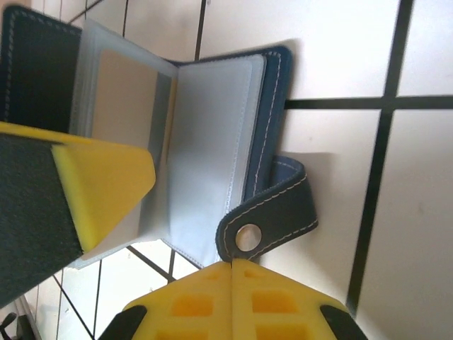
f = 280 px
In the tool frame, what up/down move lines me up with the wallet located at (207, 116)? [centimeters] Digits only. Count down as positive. -3.6
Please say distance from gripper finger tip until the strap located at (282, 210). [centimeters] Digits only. 2.8
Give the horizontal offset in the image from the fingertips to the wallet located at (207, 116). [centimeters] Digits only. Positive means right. -1.2
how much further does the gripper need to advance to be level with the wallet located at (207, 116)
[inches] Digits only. 2.6
